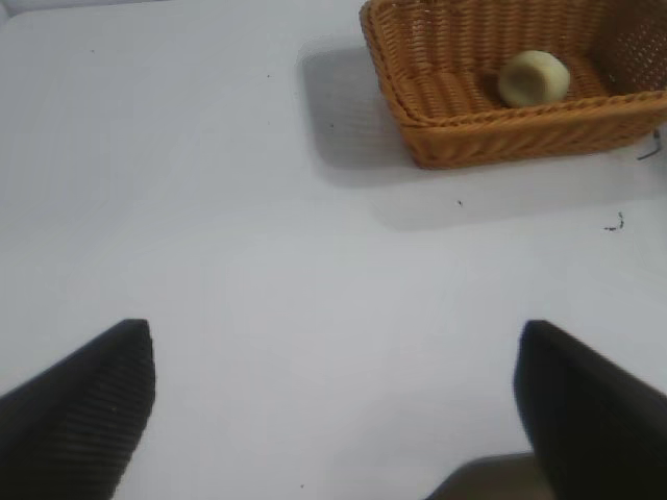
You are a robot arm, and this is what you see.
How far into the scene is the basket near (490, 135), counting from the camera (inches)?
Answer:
Around 15.3in
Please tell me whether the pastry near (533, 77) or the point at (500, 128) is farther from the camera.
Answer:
The pastry near (533, 77)
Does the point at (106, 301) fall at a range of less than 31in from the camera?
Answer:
Yes
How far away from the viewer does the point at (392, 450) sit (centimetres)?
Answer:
Around 31.5cm
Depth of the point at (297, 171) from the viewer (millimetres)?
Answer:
Around 449mm
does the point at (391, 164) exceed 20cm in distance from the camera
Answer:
Yes
